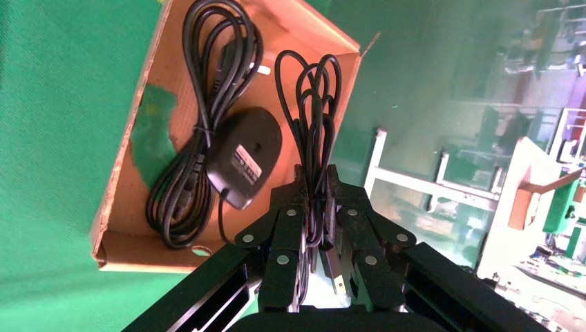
Query: Distance, the mouse located at (245, 156) to the point at (392, 123)? A rough figure will do. Spell it out.
Result: one hundred thirty-five centimetres
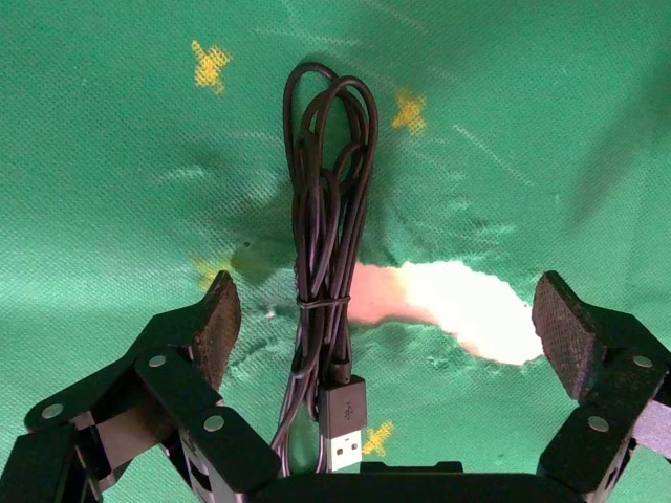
Query: Distance, the point at (113, 423) to the point at (127, 262)? A rough figure will do. Spell it out.
Result: seven centimetres
